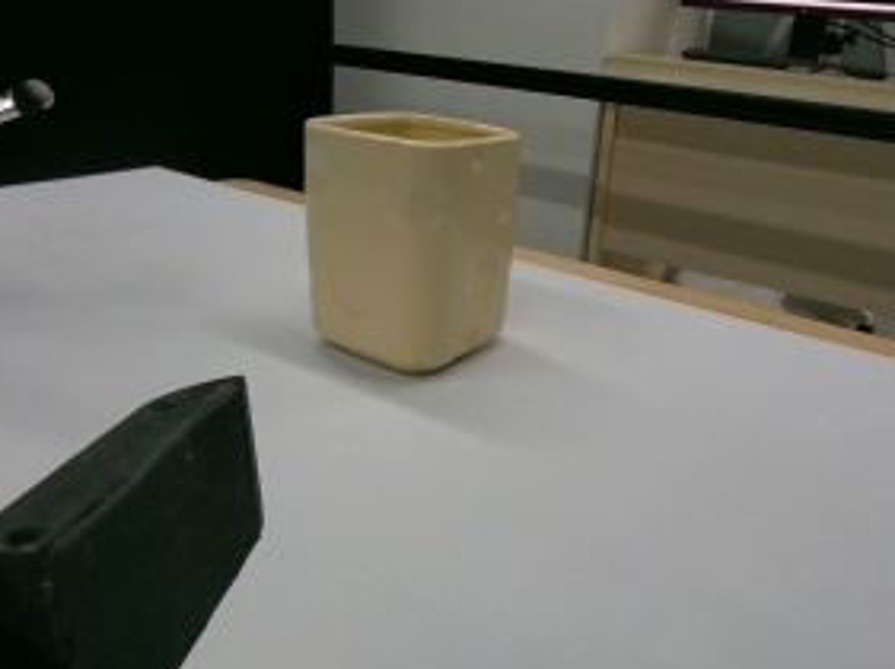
the cup, width -> 9.9 cm.
How far from the camera would you say the cup is? -> 29.7 cm.
